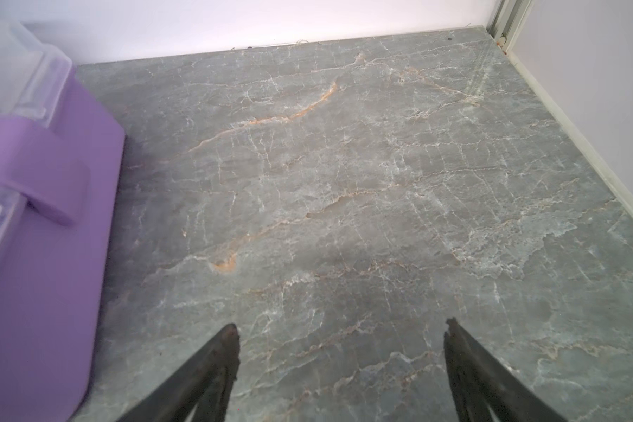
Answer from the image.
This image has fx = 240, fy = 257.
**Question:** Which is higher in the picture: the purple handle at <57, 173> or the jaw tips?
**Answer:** the purple handle at <57, 173>

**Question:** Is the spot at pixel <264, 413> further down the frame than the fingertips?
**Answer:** yes

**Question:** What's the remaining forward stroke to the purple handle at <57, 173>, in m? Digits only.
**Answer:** 0.084

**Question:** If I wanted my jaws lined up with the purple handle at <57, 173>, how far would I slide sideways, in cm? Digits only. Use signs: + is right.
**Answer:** -18.7

